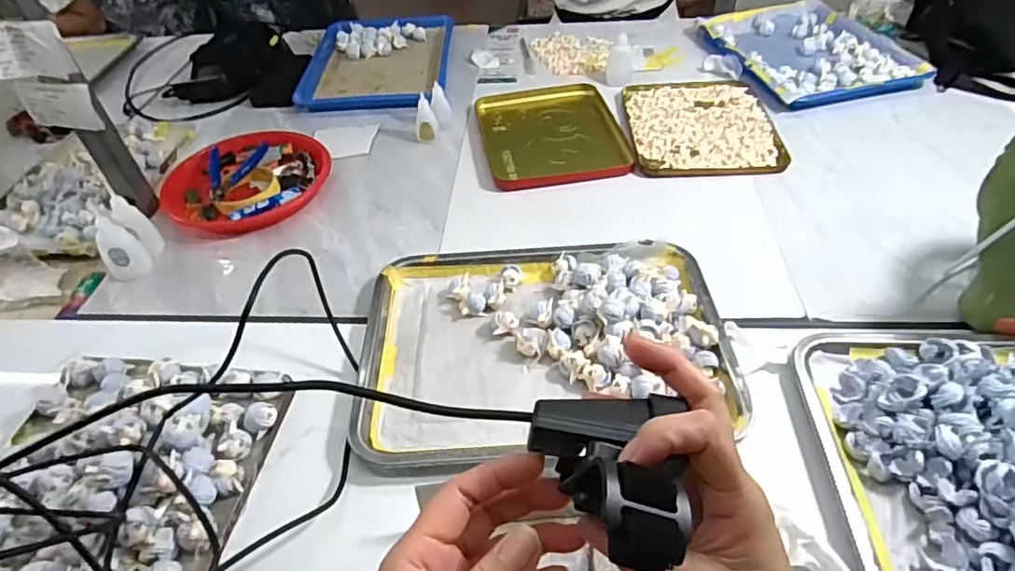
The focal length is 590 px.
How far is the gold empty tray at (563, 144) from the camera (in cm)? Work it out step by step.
Opposite edges: (482, 150), (623, 130)
Real size ≈ 21.5 cm
Size in the image = √((623 - 482)² + (150 - 130)²) = 142 px
Distance from the camera = focal length × real size / size in the image = 590 × 21.5 / 142 = 89.3 cm
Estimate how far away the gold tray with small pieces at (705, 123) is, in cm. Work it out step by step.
Opposite edges: (629, 135), (778, 131)
Real size ≈ 21.9 cm
Size in the image = √((778 - 629)² + (135 - 131)²) = 149 px
Distance from the camera = focal length × real size / size in the image = 590 × 21.9 / 149 = 86.7 cm
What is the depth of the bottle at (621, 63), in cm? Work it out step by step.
Opposite edges: (625, 33), (616, 87)
Real size ≈ 9.0 cm
Size in the image = √((625 - 616)² + (87 - 33)²) = 55 px
Distance from the camera = focal length × real size / size in the image = 590 × 9.0 / 55 = 96.5 cm
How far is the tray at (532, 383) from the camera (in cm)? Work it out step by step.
Opposite edges: (349, 418), (743, 375)
Real size ≈ 38.5 cm
Size in the image = √((743 - 349)² + (418 - 375)²) = 396 px
Distance from the camera = focal length × real size / size in the image = 590 × 38.5 / 396 = 57.4 cm
